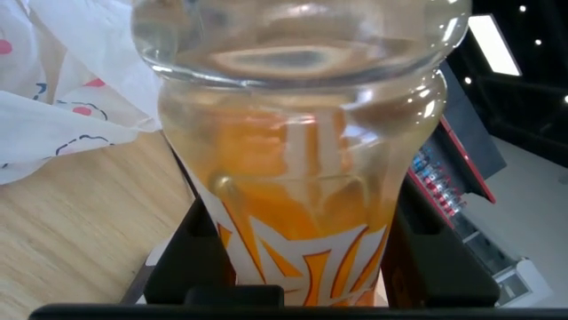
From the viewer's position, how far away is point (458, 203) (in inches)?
84.33

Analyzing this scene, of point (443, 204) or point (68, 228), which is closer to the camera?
point (68, 228)

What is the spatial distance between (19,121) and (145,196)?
0.13 meters

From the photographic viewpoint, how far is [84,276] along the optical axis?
176 mm

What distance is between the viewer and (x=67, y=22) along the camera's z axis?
198 mm

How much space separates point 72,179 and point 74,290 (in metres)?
0.08

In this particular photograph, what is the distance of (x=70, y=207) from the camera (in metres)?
0.19

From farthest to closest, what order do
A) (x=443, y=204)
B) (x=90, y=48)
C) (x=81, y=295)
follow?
(x=443, y=204)
(x=90, y=48)
(x=81, y=295)

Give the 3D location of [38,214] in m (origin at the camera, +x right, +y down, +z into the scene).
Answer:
(-0.147, 0.032, 0.174)

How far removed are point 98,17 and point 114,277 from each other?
0.18 metres

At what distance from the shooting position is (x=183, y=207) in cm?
29.8

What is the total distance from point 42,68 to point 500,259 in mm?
3302

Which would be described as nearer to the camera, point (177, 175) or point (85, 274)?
point (85, 274)

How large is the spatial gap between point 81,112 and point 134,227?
0.09 metres

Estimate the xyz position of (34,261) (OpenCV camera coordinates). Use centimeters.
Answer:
(-13.6, 5.5, 15.8)

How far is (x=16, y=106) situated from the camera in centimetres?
14.0

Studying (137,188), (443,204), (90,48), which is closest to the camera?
(90,48)

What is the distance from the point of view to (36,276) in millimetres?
155

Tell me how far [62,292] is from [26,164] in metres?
0.07

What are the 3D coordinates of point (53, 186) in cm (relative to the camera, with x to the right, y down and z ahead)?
(-15.3, 1.6, 19.3)

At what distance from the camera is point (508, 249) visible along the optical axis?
2.54m

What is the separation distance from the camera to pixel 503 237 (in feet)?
8.59

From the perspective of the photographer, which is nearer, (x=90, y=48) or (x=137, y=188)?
(x=90, y=48)
